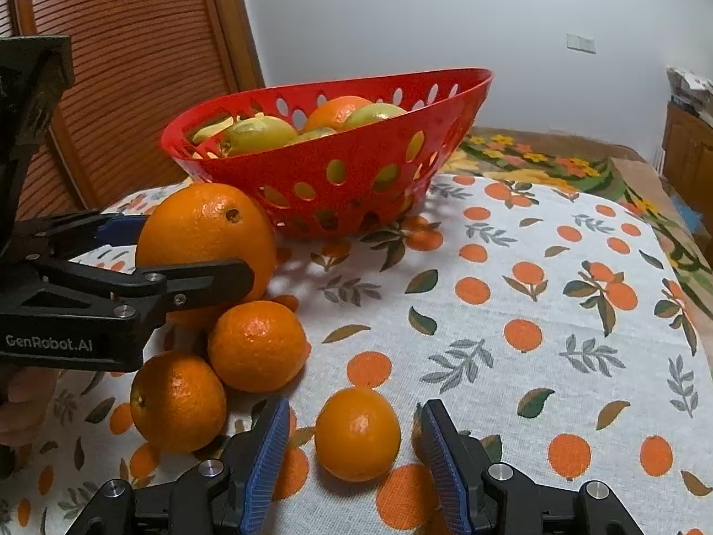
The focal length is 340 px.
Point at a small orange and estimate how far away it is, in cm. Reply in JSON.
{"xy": [357, 434], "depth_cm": 11.1}
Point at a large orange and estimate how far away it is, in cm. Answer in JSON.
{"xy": [204, 238], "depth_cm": 13.4}
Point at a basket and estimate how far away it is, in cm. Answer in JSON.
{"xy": [452, 100], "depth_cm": 13.6}
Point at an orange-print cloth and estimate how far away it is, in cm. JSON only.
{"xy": [557, 310], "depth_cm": 16.5}
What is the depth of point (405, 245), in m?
0.221
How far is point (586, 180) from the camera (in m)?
0.788
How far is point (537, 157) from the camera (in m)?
0.909
